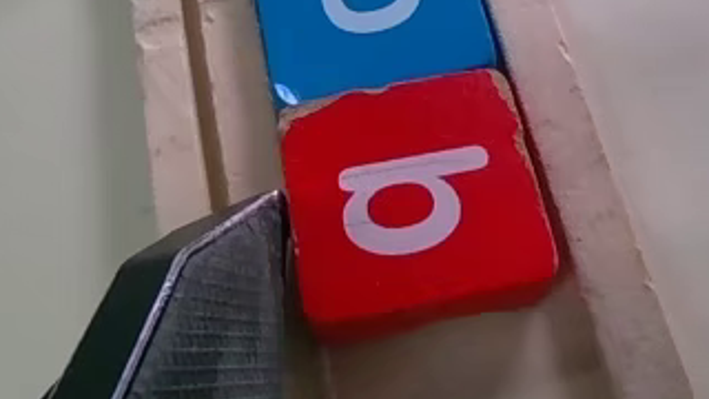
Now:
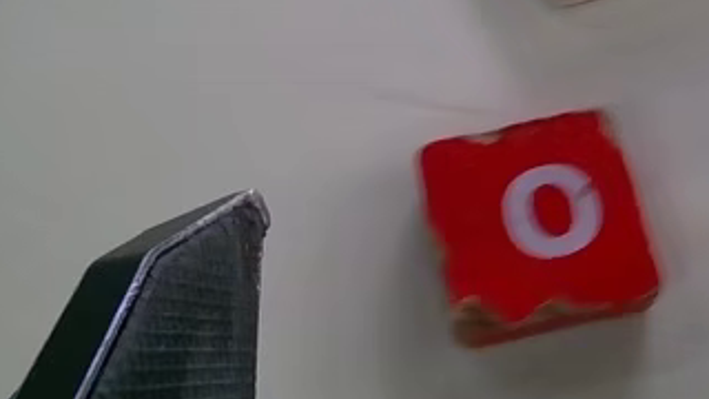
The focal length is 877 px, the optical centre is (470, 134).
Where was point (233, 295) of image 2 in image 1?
on the gripper
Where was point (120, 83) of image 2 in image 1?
out of view
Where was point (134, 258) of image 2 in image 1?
on the gripper
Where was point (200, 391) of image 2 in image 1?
on the gripper
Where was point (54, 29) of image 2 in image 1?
out of view
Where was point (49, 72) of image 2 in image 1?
out of view
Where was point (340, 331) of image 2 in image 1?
out of view
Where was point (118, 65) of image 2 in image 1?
out of view
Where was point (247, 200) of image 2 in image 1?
on the gripper
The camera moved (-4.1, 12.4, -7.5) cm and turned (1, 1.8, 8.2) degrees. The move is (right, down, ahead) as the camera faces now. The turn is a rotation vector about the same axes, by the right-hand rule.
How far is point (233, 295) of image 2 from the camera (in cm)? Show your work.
Same point in image 1: it moves with the camera, so can't triangulate
Depth ≈ 9.2 cm
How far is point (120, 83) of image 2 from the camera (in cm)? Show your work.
Same point in image 1: out of view, so can't triangulate
Depth ≈ 16.4 cm
